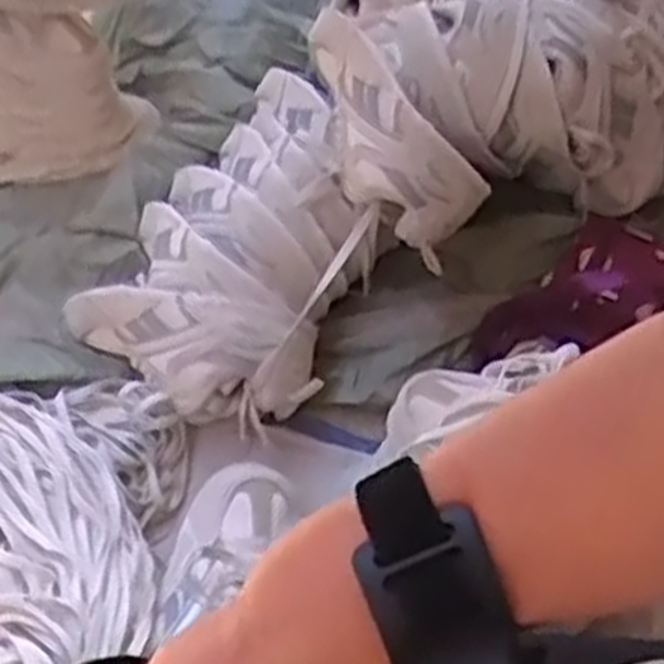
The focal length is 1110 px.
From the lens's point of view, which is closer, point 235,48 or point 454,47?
point 454,47

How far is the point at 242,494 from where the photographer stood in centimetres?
84.1

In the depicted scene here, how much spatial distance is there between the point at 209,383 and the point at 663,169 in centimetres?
48.2

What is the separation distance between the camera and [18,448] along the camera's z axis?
0.84 metres

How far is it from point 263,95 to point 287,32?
18.1cm

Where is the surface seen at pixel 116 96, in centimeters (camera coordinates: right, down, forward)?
(-22.2, -24.2, 113.2)

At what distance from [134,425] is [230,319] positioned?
129 millimetres

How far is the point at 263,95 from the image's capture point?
3.649 ft

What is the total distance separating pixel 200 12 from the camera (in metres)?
1.25

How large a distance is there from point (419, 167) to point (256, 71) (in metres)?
0.38

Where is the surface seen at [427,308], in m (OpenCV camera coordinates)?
(0.087, -0.021, 1.004)

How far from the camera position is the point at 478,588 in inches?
12.17

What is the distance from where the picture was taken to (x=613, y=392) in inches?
11.97

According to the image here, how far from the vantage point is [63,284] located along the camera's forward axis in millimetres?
1028

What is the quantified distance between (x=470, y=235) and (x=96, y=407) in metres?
0.38

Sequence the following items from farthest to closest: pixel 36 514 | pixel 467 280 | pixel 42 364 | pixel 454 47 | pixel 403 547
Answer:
1. pixel 467 280
2. pixel 42 364
3. pixel 454 47
4. pixel 36 514
5. pixel 403 547

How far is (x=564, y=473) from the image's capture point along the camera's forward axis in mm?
302

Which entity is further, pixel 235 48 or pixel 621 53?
pixel 235 48

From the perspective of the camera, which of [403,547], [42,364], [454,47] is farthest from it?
[42,364]

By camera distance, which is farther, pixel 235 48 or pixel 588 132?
pixel 235 48

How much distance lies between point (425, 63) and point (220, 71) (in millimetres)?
353

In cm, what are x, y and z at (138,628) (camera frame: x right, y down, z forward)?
(-12.8, 19.7, 75.6)

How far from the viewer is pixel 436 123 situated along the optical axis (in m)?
0.90
